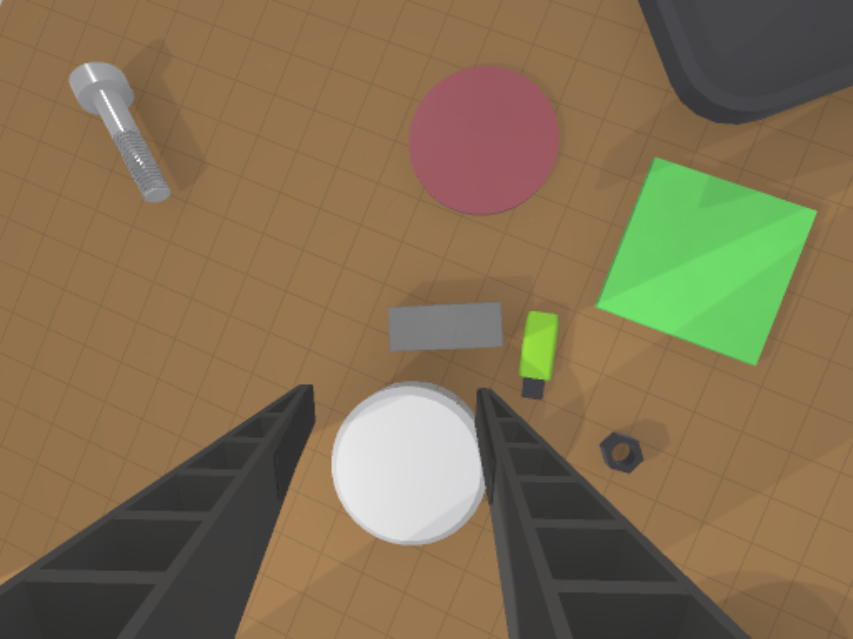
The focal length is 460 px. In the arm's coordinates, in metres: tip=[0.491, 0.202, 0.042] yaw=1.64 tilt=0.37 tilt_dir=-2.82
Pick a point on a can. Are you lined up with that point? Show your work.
Can: pixel (409, 463)
Where the gripper would land: (425, 373)
Offset right in the image ≈ -0.005 m
Offset up in the image ≈ -0.045 m
Image right, in the arm's axes = (cos(yaw), sin(yaw)) = (cos(1.64), sin(1.64)) = (-0.069, 0.998)
Image up, in the arm's axes = (-sin(yaw), cos(yaw)) = (-0.998, -0.069)
Move = offset right × image right + offset up × image up = -0.005 × (-0.069, 0.998) + (-0.045) × (-0.998, -0.069) = (0.045, -0.002) m
Target = tip + move = (0.491, 0.202) + (0.045, -0.002) = (0.536, 0.200) m
Length of the move = √(0.045² + (-0.002)²) = 0.045 m
Lined up (within 0.02 m)? 0.045 ≥ 0.02, so no
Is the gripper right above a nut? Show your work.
Nut: pixel (632, 456)
Where the gripper would land: (425, 373)
Offset right in the image ≈ 0.119 m
Offset up in the image ≈ -0.043 m
Image right, in the arm's axes = (cos(yaw), sin(yaw)) = (cos(1.64), sin(1.64)) = (-0.069, 0.998)
Image up, in the arm's axes = (-sin(yaw), cos(yaw)) = (-0.998, -0.069)
Move = offset right × image right + offset up × image up = 0.119 × (-0.069, 0.998) + (-0.043) × (-0.998, -0.069) = (0.035, 0.122) m
Target = tip + move = (0.491, 0.202) + (0.035, 0.122) = (0.526, 0.324) m
Length of the move = √(0.035² + 0.122²) = 0.127 m
Lined up (within 0.02 m)? 0.127 ≥ 0.02, so no
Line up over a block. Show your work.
Block: pixel (445, 326)
Where the gripper would land: (425, 373)
Offset right in the image ≈ 0.012 m
Offset up in the image ≈ 0.028 m
Image right, in the arm's axes = (cos(yaw), sin(yaw)) = (cos(1.64), sin(1.64)) = (-0.069, 0.998)
Image up, in the arm's axes = (-sin(yaw), cos(yaw)) = (-0.998, -0.069)
Move = offset right × image right + offset up × image up = 0.012 × (-0.069, 0.998) + 0.028 × (-0.998, -0.069) = (-0.029, 0.010) m
Target = tip + move = (0.491, 0.202) + (-0.029, 0.010) = (0.462, 0.212) m
Length of the move = √((-0.029)² + 0.010²) = 0.031 m
Lined up already (within 0.02 m)? 0.031 ≥ 0.02, so no
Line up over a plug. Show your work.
Plug: pixel (537, 353)
Where the gripper would land: (425, 373)
Offset right in the image ≈ 0.065 m
Offset up in the image ≈ 0.014 m
Image right, in the arm's axes = (cos(yaw), sin(yaw)) = (cos(1.64), sin(1.64)) = (-0.069, 0.998)
Image up, in the arm's axes = (-sin(yaw), cos(yaw)) = (-0.998, -0.069)
Move = offset right × image right + offset up × image up = 0.065 × (-0.069, 0.998) + 0.014 × (-0.998, -0.069) = (-0.018, 0.064) m
Target = tip + move = (0.491, 0.202) + (-0.018, 0.064) = (0.473, 0.266) m
Length of the move = √((-0.018)² + 0.064²) = 0.066 m
Lined up already (within 0.02 m)? 0.066 ≥ 0.02, so no
